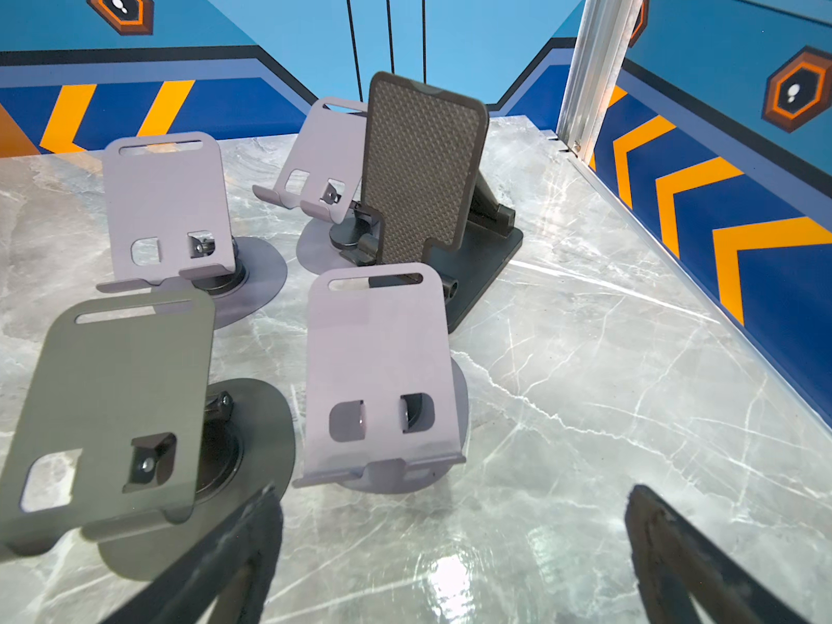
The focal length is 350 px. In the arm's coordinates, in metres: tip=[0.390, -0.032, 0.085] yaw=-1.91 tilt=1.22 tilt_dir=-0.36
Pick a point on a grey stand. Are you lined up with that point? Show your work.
Grey stand: pixel (140, 555)
Spot straight below the gripper: (449, 560)
Gap right in the image ≈ -0.129 m
Gap up in the image ≈ 0.000 m
Image right, in the arm's axes = (cos(yaw), sin(yaw)) = (cos(-1.91), sin(-1.91)) = (-0.333, -0.943)
Image up, in the arm's axes = (-sin(yaw), cos(yaw)) = (0.943, -0.333)
Move = gap right * image right + gap up * image up = -0.129 * (-0.333, -0.943) + 0.000 * (0.943, -0.333) = (0.043, 0.122) m
New position = tip + move = (0.390, -0.032) + (0.043, 0.122) = (0.433, 0.090) m
Distance to move = sqrt(0.043^2 + 0.122^2) = 0.129 m
Lined up (within 0.02 m)? 0.129 >= 0.02, so no
